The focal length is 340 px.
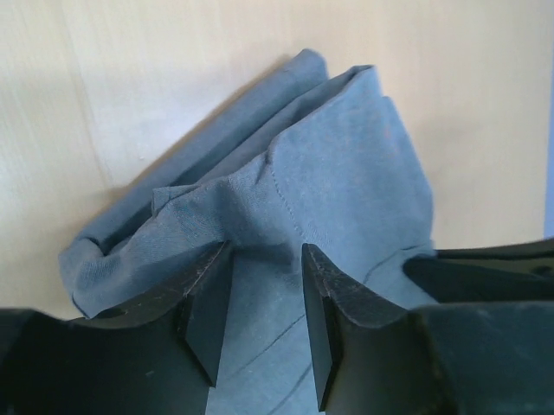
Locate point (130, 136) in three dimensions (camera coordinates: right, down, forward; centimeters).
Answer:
(-6.9, -3.5, 15.7)

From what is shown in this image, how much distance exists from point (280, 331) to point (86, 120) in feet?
0.450

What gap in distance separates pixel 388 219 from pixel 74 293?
0.568ft

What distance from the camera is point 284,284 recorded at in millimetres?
176

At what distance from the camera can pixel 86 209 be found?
15.0cm

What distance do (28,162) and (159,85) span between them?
0.066m

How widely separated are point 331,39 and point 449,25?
15.6cm

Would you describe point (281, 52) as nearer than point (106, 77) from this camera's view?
No

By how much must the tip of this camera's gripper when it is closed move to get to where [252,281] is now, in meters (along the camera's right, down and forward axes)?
(-0.007, 0.018, 0.016)

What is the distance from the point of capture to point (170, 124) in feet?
0.548

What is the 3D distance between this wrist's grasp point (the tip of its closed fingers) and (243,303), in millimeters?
33

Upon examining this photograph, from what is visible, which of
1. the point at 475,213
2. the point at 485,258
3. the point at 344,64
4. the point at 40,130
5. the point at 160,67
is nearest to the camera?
the point at 40,130

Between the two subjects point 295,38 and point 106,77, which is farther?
point 295,38

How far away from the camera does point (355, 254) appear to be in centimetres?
20.9

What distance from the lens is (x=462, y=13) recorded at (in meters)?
0.315

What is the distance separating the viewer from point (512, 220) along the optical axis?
45.0cm

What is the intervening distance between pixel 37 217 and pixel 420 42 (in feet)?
0.978

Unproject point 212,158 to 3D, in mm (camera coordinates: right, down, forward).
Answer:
(-34, -27, 170)

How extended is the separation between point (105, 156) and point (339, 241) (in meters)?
0.130

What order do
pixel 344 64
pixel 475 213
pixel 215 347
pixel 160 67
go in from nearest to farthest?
pixel 215 347 < pixel 160 67 < pixel 344 64 < pixel 475 213

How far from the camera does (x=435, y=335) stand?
0.106ft

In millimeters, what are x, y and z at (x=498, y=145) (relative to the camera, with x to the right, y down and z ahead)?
(258, -79, 396)

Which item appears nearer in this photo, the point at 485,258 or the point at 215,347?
the point at 215,347

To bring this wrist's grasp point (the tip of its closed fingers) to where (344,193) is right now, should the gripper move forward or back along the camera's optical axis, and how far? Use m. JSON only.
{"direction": "forward", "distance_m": 0.044}

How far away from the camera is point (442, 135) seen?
32.0 centimetres

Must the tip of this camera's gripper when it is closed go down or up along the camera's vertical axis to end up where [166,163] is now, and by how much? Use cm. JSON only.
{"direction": "up", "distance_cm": 3.9}

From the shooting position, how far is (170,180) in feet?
0.520
